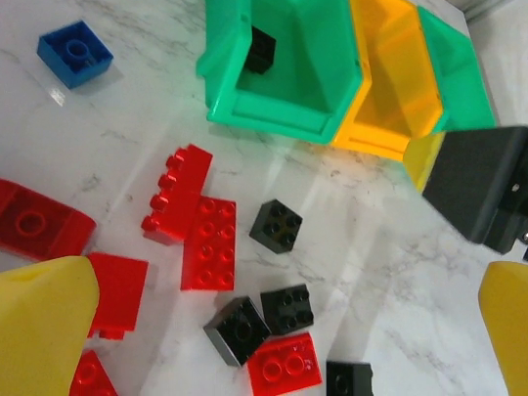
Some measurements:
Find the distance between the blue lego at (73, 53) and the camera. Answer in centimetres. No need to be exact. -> 25 centimetres.
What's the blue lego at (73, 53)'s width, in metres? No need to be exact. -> 0.04 metres.
